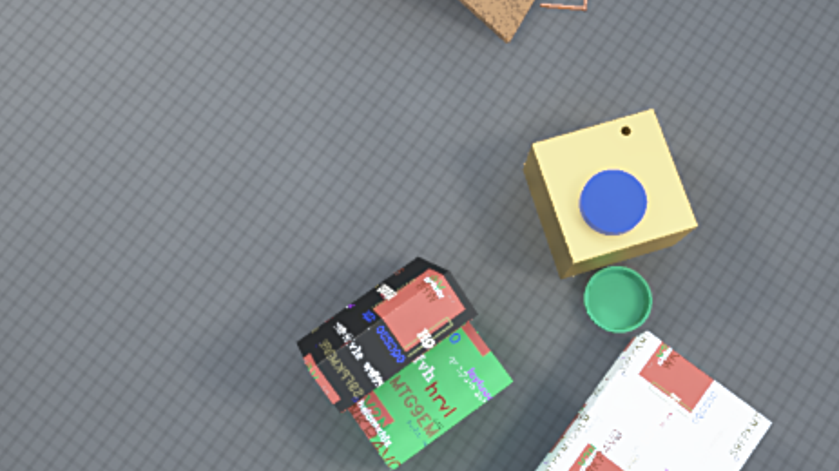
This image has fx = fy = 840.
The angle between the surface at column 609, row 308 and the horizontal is 0°.
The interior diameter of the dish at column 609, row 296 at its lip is 5.0 cm.
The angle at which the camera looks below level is 75°.
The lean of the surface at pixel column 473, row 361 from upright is 90°.
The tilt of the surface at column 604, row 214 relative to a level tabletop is 0°.
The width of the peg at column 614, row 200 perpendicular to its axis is 5.0 cm.
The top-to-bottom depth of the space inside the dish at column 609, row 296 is 0.9 cm.
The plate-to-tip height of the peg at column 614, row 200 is 1.0 cm.
